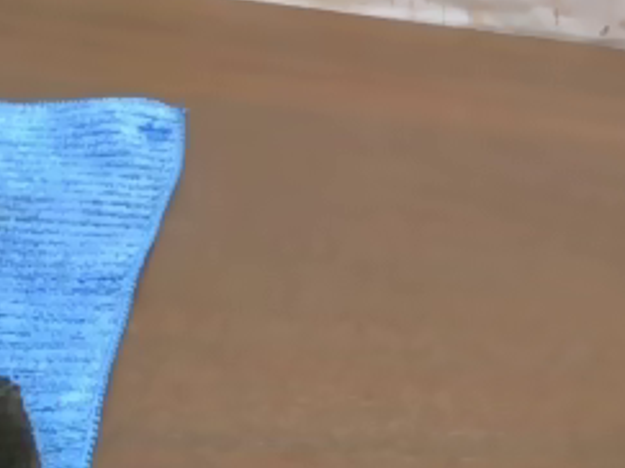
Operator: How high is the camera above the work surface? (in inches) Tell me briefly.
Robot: The camera is at 9.8 inches.
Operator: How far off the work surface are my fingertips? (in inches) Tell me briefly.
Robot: The tips are 6.7 inches up.
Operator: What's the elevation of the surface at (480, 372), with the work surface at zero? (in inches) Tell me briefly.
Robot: Its height is 0.0 inches.
